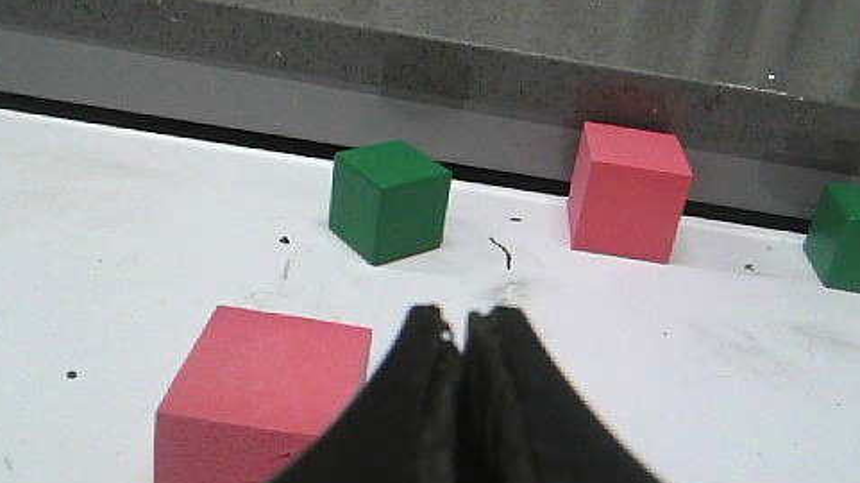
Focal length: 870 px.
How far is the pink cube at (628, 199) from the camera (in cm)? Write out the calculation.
Actual span ≈ 7.9 cm
Opposite edges: (620, 254), (639, 130)
Span in the image = √((639 − 620)² + (254 − 130)²) = 125 px
Depth = focal length × actual span / span in the image = 870 × 7.9 / 125 = 55.0 cm
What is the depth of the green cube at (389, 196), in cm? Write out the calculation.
Actual span ≈ 7.0 cm
Opposite edges: (384, 261), (395, 141)
Span in the image = √((395 − 384)² + (261 − 141)²) = 121 px
Depth = focal length × actual span / span in the image = 870 × 7.0 / 121 = 50.3 cm
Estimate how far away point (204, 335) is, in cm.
30.7
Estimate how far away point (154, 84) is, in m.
0.58
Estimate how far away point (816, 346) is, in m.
0.47
